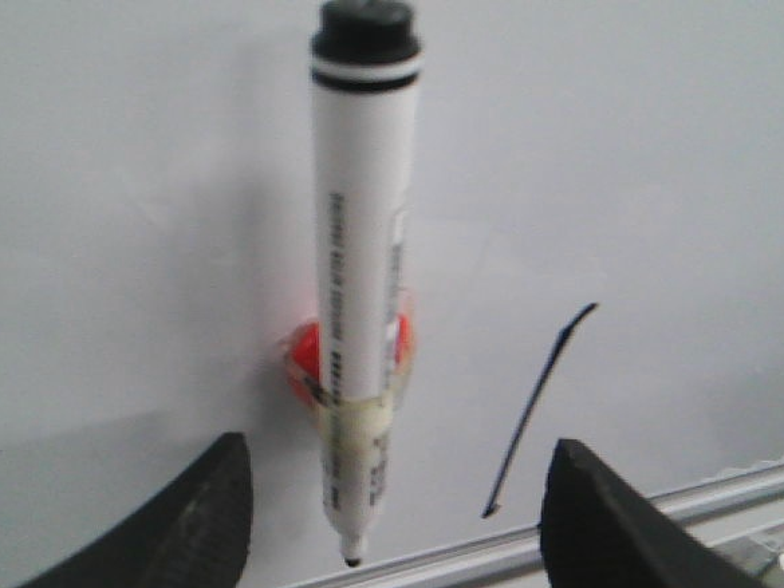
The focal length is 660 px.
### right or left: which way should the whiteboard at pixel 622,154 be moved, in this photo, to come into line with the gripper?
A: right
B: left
B

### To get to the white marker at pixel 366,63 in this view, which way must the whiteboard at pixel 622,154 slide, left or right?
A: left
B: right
A

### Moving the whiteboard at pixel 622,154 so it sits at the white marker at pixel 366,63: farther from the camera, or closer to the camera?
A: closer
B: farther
A

